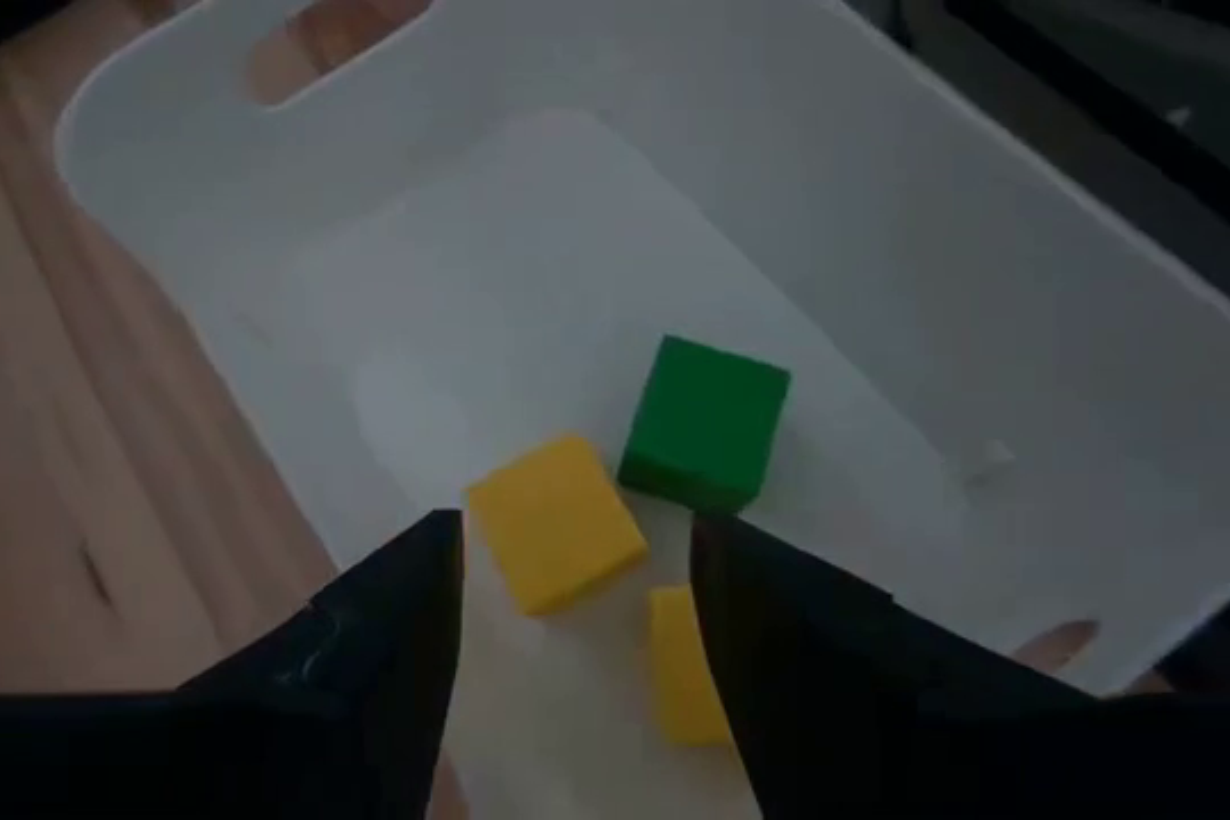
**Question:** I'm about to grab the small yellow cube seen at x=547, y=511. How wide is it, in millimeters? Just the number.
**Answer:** 30

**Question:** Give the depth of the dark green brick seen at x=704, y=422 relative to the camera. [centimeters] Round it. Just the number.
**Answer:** 16

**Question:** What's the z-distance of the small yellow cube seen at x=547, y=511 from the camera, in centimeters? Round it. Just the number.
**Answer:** 16

